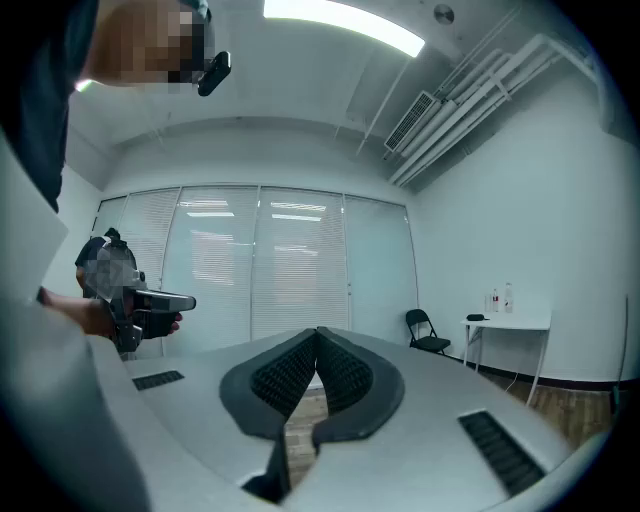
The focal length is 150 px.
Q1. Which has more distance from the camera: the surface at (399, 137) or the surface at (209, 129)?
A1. I think the surface at (209, 129).

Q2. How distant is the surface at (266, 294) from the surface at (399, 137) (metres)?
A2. Roughly 2.57 m in a straight line.

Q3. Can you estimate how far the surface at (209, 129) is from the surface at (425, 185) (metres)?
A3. My estimate is 3.82 m.

